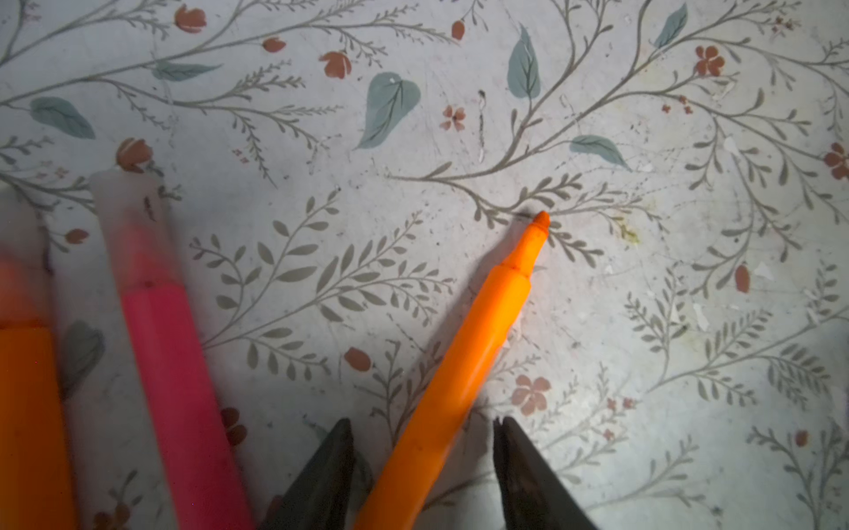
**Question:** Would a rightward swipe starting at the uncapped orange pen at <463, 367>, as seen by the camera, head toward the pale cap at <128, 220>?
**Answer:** no

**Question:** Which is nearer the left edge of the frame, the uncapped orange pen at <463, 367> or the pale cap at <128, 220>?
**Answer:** the pale cap

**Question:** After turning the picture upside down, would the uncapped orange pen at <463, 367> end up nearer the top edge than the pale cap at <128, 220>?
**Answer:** yes

